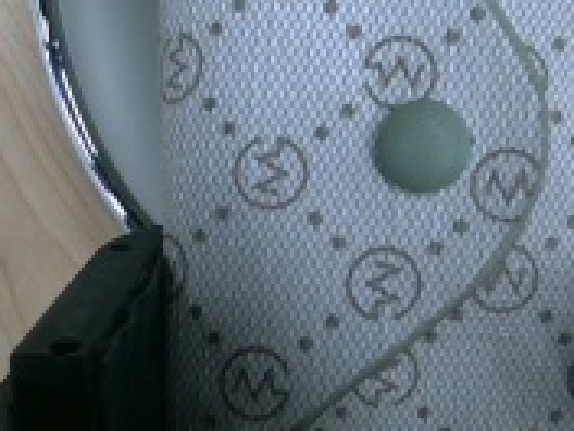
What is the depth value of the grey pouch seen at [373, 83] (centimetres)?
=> 7.8 cm or so.
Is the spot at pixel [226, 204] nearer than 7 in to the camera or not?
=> yes
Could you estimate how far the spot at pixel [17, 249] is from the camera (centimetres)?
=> 18.5 cm or so.
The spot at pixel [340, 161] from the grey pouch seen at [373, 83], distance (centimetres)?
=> 0.9 cm or so.
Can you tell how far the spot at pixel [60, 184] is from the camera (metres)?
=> Depth: 0.184 m.
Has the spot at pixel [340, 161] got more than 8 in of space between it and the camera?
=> no
